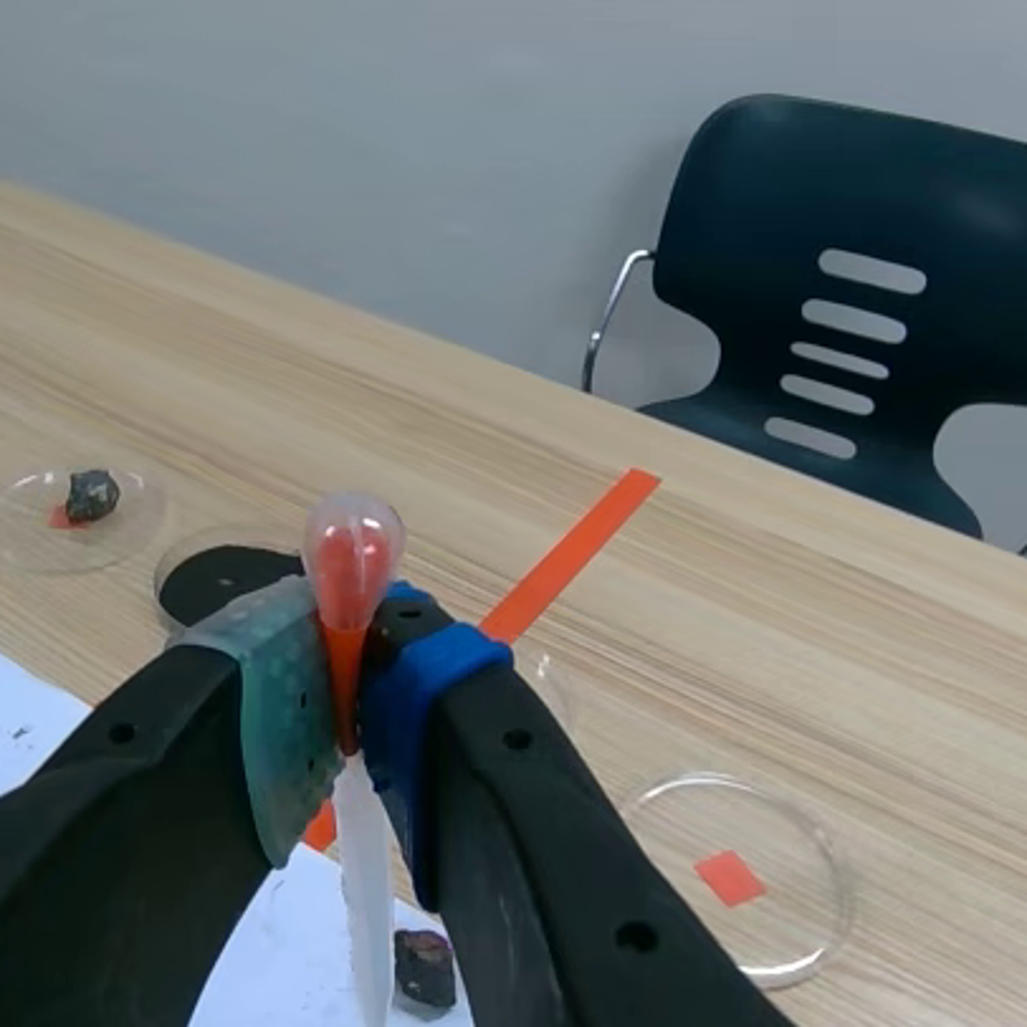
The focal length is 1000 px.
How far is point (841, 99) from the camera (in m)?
1.130
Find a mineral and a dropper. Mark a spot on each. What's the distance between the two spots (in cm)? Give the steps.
Mineral: pixel (423, 967), depth ≈ 32.0 cm
Dropper: pixel (370, 939), depth ≈ 14.7 cm
Difference in the image plane ≈ 6.8 cm
Depth difference = 32.0 − 14.7 = 17.3 cm
Straight-line distance = √(difference in the image plane² + depth difference²) = √(6.8² + 17.3²) = 18.6 cm
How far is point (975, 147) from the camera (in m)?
0.950
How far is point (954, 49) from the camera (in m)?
1.112
